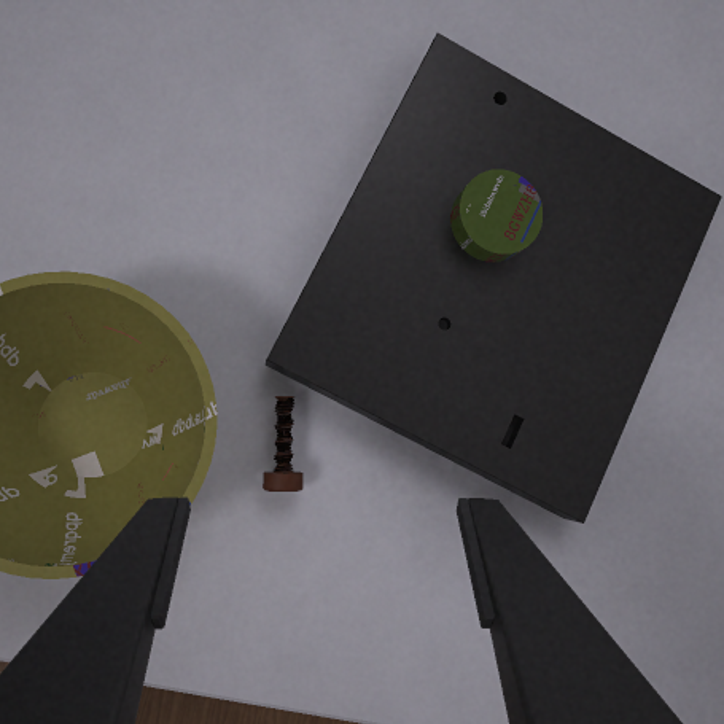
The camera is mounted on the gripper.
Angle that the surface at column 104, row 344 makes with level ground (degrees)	52
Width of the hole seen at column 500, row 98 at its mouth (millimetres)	6
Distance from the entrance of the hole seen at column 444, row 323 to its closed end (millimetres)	4
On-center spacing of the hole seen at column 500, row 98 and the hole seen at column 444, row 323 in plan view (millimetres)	96
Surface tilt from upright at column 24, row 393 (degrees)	40
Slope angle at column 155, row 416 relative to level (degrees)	49
